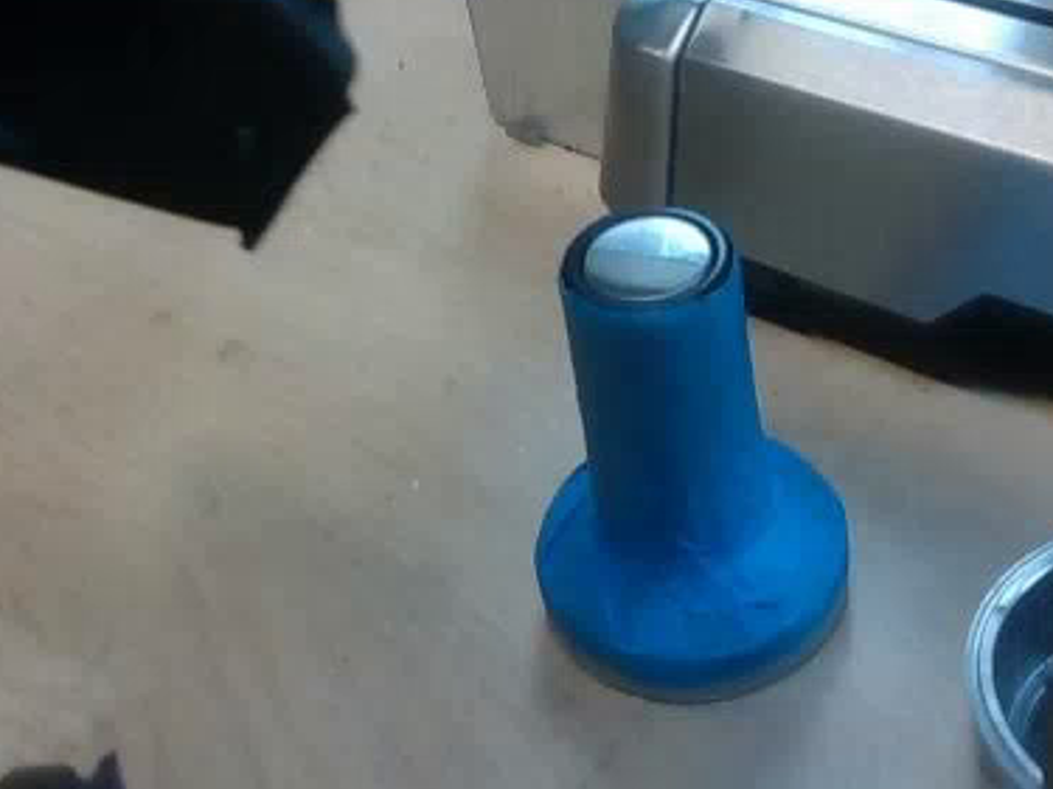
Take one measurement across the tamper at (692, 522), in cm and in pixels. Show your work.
Physical size: about 7.6 cm
Edges: (692, 214), (692, 700)
Size in pixels = 700 - 214 = 486 px
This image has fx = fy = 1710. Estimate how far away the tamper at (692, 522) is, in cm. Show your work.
Depth = focal length * physical size / size in pixels = 1710 * 7.6 / 486 = 26.7 cm
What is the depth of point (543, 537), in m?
0.28
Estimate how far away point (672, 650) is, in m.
0.26
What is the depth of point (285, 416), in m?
0.33
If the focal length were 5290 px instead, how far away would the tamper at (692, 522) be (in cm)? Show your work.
Depth = focal length * physical size / size in pixels = 5290 * 7.6 / 486 = 82.7 cm
